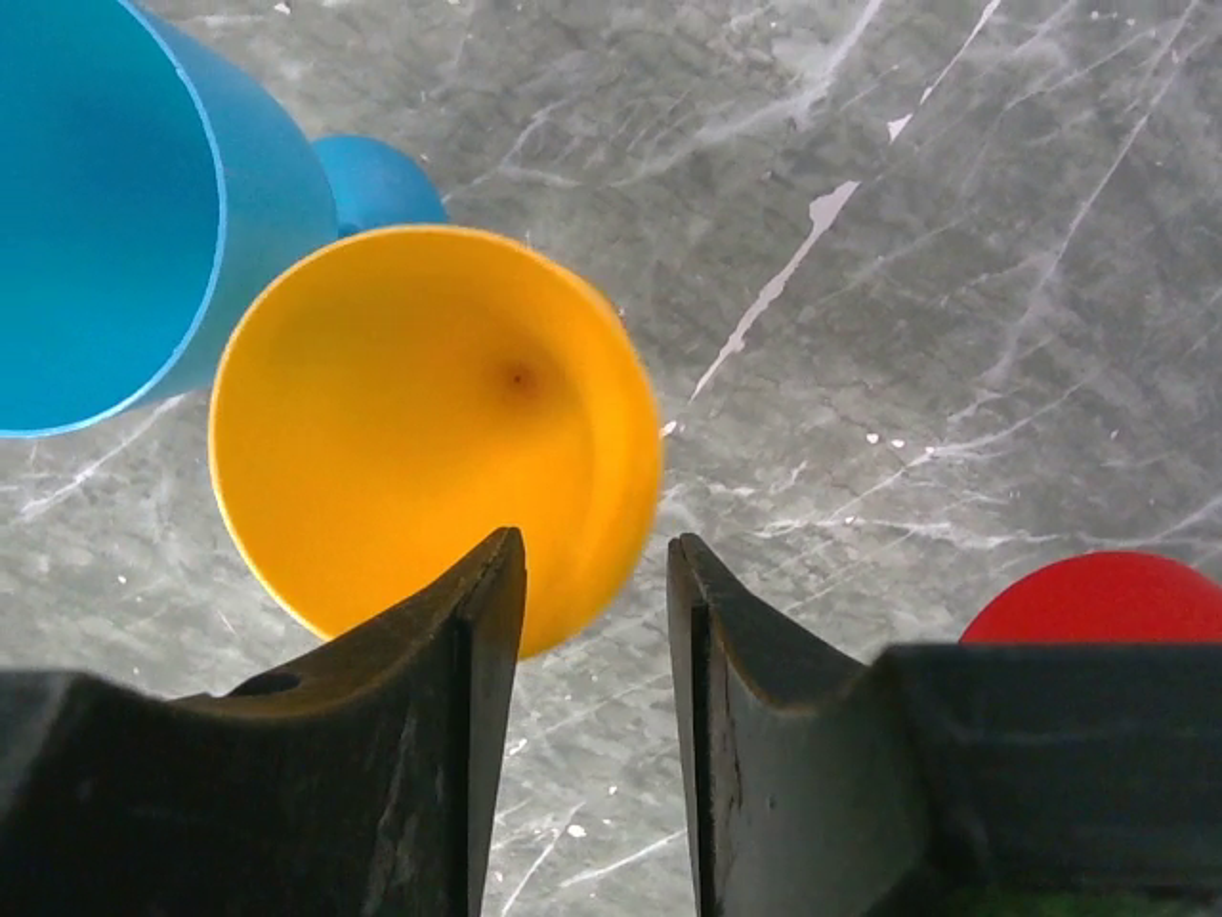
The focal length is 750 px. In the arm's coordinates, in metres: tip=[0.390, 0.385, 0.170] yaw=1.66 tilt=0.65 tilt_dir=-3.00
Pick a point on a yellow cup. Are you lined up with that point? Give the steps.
Yellow cup: at (426, 390)
Going straight down, the gripper lands at: (610, 533)
Error right in the image: about -0.045 m
Error up in the image: about 0.024 m
Image right, in the arm's axes = (cos(yaw), sin(yaw)) = (cos(1.66), sin(1.66)) = (-0.089, 0.996)
Image up, in the arm's axes = (-sin(yaw), cos(yaw)) = (-0.996, -0.089)
Move = error right * image right + error up * image up = -0.045 * (-0.089, 0.996) + 0.024 * (-0.996, -0.089) = (-0.020, -0.047) m
New position = tip + move = (0.390, 0.385) + (-0.020, -0.047) = (0.370, 0.338) m
Length of the move = sqrt((-0.020)^2 + (-0.047)^2) = 0.051 m
Lined up (within 0.02 m)? 0.051 >= 0.02, so no
